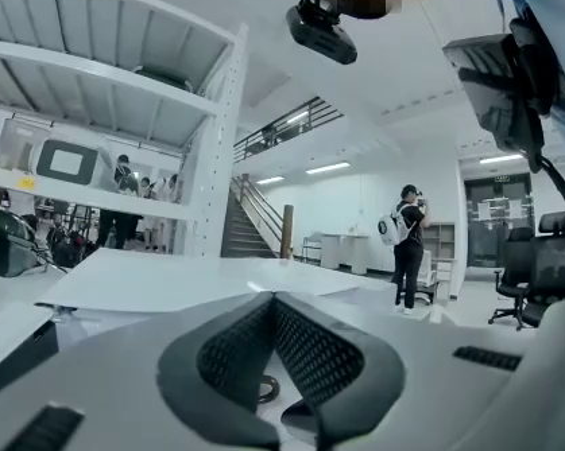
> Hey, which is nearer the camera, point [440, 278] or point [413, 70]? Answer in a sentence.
The closer one is point [413, 70].
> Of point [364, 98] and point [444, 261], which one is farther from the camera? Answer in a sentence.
I'd go with point [444, 261].
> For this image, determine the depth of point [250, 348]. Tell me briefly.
Depth: 0.09m.
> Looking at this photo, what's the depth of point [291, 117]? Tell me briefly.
4.20m or so.
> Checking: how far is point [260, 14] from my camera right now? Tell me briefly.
1.22m from the camera.
